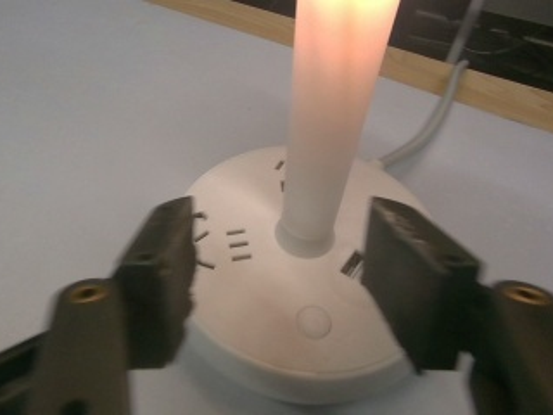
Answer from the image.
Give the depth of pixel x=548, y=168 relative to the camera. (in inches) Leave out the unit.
9.8
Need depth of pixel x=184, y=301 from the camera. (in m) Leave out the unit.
0.082
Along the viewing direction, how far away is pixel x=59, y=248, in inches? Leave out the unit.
7.0
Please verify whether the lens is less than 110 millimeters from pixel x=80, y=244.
no
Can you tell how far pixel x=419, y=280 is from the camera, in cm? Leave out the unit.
7.8
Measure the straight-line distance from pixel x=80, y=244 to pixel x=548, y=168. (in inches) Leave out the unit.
11.0
